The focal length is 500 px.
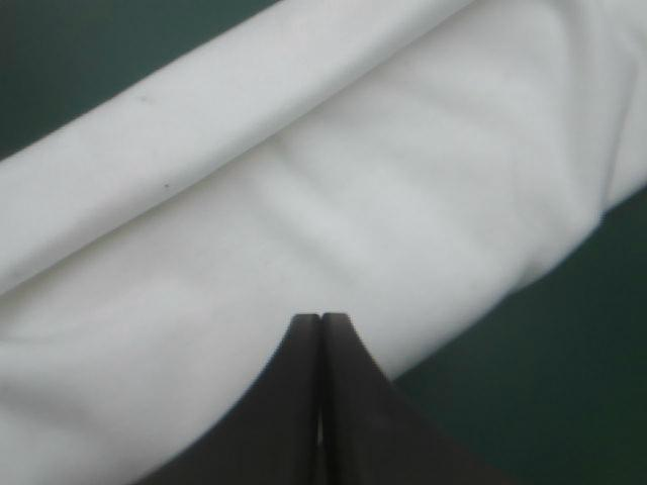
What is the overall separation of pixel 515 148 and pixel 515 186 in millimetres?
16

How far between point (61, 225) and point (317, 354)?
0.130m

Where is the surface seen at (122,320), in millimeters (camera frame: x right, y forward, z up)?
(-71, 182, -37)

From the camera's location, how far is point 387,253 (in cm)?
19.1

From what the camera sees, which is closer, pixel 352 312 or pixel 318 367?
pixel 318 367

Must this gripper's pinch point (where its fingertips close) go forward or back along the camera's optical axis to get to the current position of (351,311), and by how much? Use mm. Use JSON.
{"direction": "forward", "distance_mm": 68}

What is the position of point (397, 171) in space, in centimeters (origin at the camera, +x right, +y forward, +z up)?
(3.1, 19.8, 1.8)

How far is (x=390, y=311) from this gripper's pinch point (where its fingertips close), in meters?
0.073

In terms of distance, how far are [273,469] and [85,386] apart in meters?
0.142

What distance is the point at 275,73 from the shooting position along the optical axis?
195 millimetres

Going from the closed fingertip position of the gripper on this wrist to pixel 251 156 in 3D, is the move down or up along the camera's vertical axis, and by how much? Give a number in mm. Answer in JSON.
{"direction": "up", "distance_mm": 55}

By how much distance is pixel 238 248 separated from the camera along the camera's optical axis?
0.188 metres

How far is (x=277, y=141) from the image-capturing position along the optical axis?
19.6cm

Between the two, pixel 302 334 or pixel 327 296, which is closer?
pixel 302 334

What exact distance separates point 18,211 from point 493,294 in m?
0.180

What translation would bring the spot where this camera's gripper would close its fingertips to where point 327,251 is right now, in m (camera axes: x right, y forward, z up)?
(0.001, 0.069, 0.019)

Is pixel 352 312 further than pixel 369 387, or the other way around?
pixel 352 312

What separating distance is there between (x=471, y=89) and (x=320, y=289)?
0.332ft

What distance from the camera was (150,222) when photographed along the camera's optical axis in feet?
0.618

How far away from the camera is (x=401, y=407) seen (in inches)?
3.05

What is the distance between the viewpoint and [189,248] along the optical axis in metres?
0.188

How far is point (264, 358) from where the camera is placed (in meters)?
0.183

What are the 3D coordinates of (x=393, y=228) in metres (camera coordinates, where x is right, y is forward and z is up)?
(0.029, 0.193, -0.004)

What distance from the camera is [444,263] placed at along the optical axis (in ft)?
0.631
